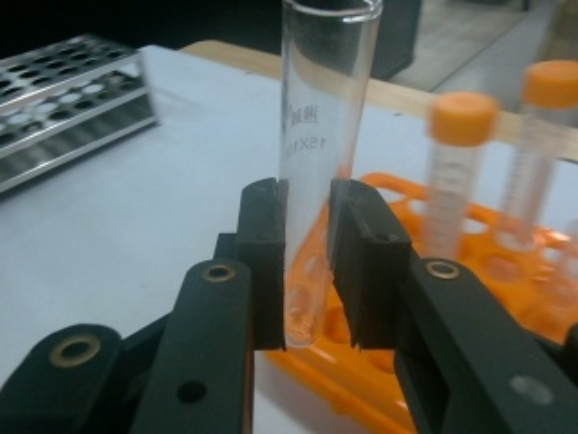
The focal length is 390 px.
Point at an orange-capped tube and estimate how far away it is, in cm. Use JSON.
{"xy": [559, 78], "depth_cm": 13.9}
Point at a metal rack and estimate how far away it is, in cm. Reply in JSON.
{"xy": [6, 120], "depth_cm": 31.5}
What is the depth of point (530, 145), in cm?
15.8
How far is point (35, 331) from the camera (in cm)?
22.7
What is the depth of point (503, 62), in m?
2.142
